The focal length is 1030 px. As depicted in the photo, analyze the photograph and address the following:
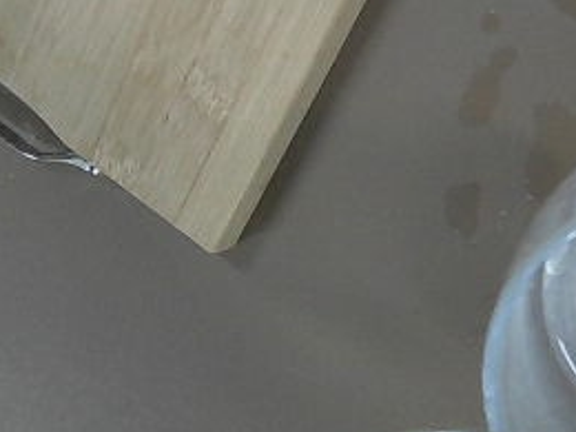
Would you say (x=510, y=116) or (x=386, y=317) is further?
(x=386, y=317)

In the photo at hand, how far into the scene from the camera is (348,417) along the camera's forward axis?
400 millimetres

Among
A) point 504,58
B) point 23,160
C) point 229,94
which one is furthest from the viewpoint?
point 23,160

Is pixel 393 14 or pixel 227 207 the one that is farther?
pixel 227 207

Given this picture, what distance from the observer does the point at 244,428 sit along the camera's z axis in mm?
422

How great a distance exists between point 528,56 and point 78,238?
8.12 inches

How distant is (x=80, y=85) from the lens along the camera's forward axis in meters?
0.411

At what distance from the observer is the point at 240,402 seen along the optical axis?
0.422 metres

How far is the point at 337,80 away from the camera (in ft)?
1.245

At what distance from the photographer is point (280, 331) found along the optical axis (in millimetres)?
407

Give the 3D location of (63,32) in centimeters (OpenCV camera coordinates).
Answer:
(-8.7, -7.1, 41.0)

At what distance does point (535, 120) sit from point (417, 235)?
0.198 feet

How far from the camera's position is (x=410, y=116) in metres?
0.369

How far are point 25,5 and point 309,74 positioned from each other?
0.125 metres

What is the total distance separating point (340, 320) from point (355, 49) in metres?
0.102

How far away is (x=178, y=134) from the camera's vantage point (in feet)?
1.294

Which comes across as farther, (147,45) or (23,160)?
(23,160)

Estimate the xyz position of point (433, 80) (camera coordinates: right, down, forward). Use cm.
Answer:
(5.1, -4.8, 36.3)

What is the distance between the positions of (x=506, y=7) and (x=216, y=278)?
15.7 centimetres

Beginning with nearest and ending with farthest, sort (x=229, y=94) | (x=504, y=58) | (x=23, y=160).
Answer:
(x=504, y=58) < (x=229, y=94) < (x=23, y=160)

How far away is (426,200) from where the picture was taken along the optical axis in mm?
371

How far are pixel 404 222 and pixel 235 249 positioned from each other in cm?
7.3

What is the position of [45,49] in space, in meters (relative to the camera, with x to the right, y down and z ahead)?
(-0.095, -0.065, 0.416)
